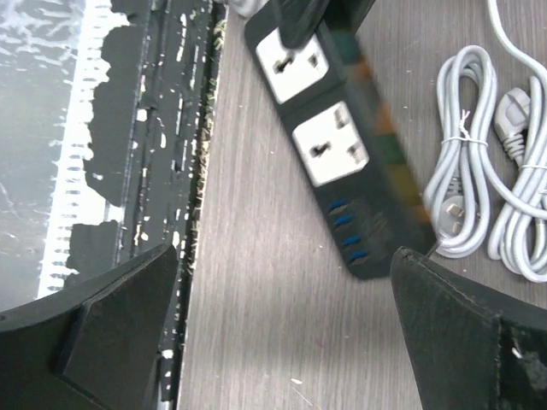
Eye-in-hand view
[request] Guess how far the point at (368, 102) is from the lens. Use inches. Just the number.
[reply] 7.1
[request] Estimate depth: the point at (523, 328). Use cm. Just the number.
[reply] 6.5
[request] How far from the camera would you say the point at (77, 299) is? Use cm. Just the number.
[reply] 9.1
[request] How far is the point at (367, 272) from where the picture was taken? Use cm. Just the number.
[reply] 20.4
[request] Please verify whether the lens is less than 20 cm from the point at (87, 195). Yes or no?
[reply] no
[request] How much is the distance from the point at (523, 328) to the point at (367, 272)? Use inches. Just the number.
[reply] 5.5
